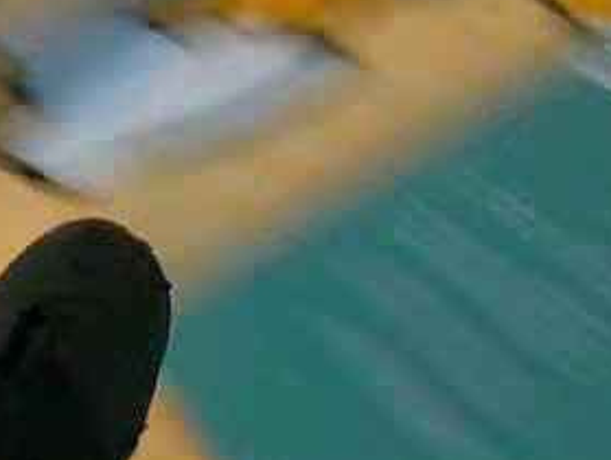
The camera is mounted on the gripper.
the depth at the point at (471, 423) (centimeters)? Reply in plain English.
The range from the camera to the point at (471, 423) is 21.5 centimeters.

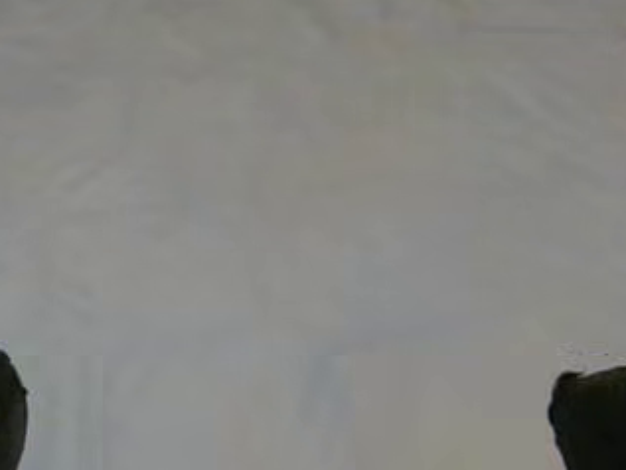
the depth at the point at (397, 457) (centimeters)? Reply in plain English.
The range from the camera to the point at (397, 457) is 33.8 centimeters.

